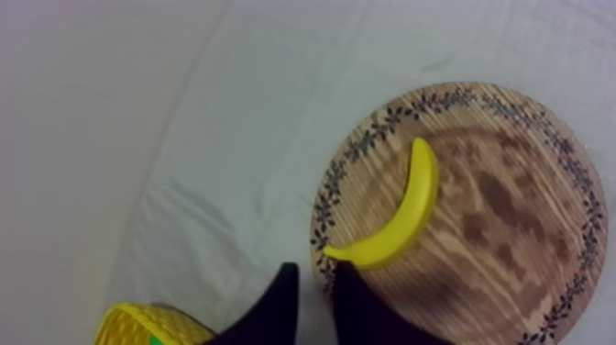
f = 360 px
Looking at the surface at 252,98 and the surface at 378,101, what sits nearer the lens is the surface at 378,101.
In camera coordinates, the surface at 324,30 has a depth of 0.445 m.
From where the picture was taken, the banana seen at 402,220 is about 0.360 m away.
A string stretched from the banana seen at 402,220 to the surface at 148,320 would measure 0.311 m.
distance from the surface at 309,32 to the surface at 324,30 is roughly 0.021 m
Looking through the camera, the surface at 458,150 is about 0.354 m away.
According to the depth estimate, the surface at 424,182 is 0.353 m from the camera.
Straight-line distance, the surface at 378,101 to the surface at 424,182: 0.112 m.
